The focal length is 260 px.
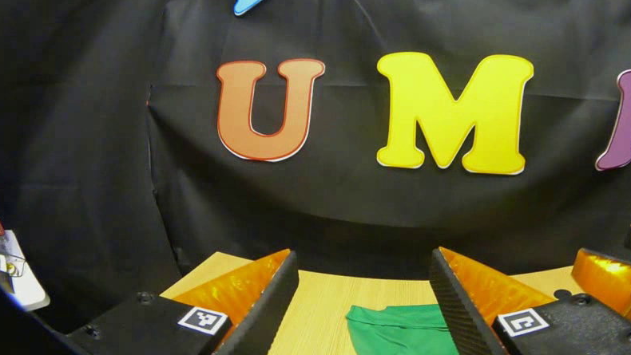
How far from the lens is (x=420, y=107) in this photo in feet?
1.530

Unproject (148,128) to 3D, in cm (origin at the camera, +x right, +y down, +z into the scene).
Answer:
(-55.3, -15.8, 69.5)

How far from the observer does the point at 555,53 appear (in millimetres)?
305

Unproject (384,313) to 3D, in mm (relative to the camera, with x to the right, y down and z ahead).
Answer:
(131, 338, 467)

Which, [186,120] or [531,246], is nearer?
[531,246]

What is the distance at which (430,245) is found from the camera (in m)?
0.552

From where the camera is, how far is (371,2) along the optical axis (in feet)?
1.443

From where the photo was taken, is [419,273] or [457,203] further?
[419,273]

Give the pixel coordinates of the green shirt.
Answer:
(402, 350)

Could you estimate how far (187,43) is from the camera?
1.956ft

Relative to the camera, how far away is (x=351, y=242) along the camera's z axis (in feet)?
2.012

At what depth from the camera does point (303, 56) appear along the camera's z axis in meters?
0.535

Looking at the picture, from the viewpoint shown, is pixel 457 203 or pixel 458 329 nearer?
pixel 458 329

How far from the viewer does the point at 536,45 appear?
31.9 centimetres

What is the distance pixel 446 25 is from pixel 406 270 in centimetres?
67.5

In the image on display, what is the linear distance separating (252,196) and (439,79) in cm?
54.6

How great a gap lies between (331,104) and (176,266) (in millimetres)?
868

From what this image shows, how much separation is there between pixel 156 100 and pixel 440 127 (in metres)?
0.801
